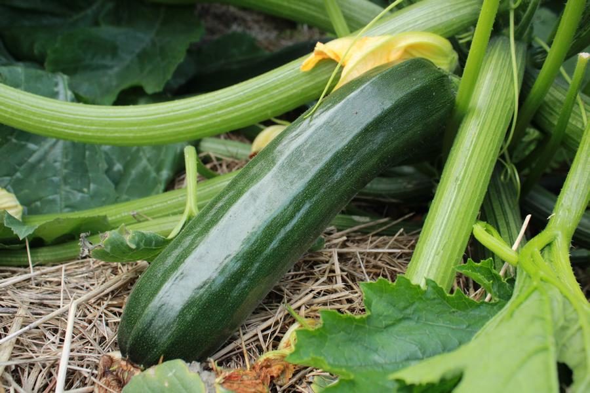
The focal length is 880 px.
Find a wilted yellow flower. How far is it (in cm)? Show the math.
Location: (382, 52)
Edges: (303, 61), (452, 47)
Apparent size = sqrt((452 - 303)^2 + (61 - 47)^2) = 150 px
Real size: about 10.0 cm
Distance = focal length * real size / apparent size = 880 * 10.0 / 150 = 58.7 cm
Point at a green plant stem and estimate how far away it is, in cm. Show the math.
Location: (467, 169)
Edges: (423, 283), (508, 39)
Apparent size = sqrt((508 - 423)^2 + (283 - 39)^2) = 258 px
Real size: about 16.3 cm
Distance = focal length * real size / apparent size = 880 * 16.3 / 258 = 55.6 cm
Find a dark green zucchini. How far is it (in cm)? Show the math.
Location: (278, 211)
Edges: (124, 355), (433, 67)
Apparent size = sqrt((433 - 124)^2 + (355 - 67)^2) = 422 px
Real size: about 25.6 cm
Distance = focal length * real size / apparent size = 880 * 25.6 / 422 = 53.4 cm
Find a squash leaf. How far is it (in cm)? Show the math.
Location: (128, 245)
Edges: (83, 245), (169, 241)
Apparent size = sqrt((169 - 83)^2 + (245 - 241)^2) = 86 px
Real size: about 5.4 cm
Distance = focal length * real size / apparent size = 880 * 5.4 / 86 = 55.3 cm
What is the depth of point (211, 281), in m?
0.51
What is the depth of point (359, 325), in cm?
46.7
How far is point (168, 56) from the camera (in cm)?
75.8
